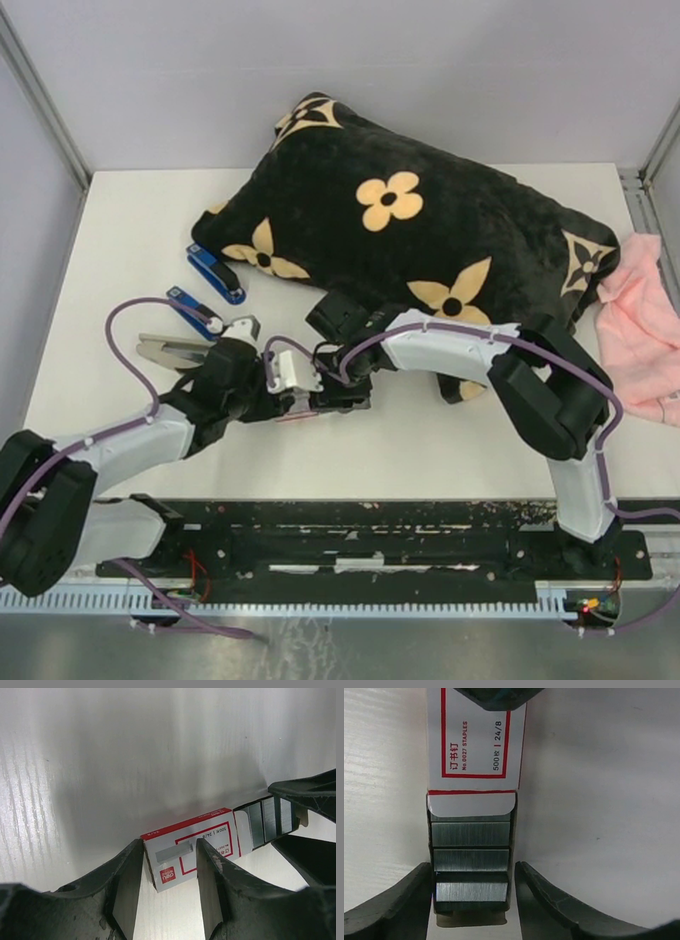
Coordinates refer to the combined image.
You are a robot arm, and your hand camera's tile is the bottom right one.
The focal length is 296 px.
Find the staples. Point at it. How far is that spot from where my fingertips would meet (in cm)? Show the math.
Where the fingertips would meet: at (473, 867), depth ≈ 15.0 cm
Staples: at (470, 863), depth ≈ 13.6 cm
Ahead = object depth - fingertip depth = 13.6 - 15.0 = -1.4 cm
Right of the fingertips ≈ -0.1 cm
Down from the fingertips ≈ -0.3 cm
Distance = sqrt(ahead^2 + right^2 + down^2) = sqrt((-1.4)^2 + (-0.1)^2 + (-0.3)^2) = 1.4 cm
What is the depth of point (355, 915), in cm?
8.2
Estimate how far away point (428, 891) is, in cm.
13.5
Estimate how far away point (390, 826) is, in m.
0.141
